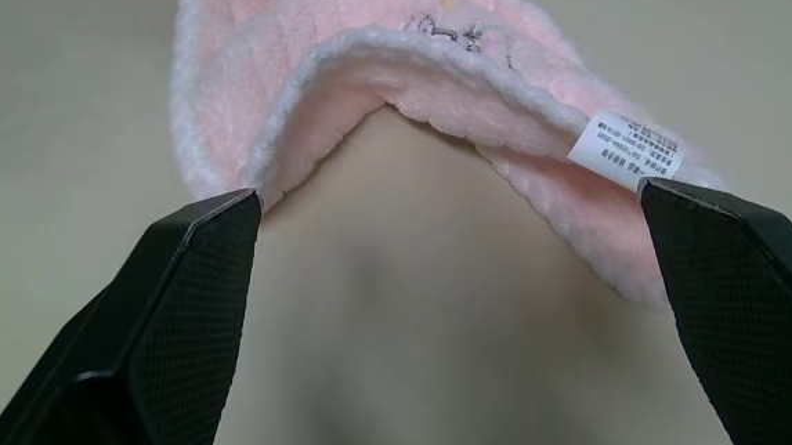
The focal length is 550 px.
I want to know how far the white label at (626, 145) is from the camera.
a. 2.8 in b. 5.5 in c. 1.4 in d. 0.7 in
b. 5.5 in
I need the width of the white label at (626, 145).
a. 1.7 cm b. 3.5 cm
a. 1.7 cm
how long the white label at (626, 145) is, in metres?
0.025 m
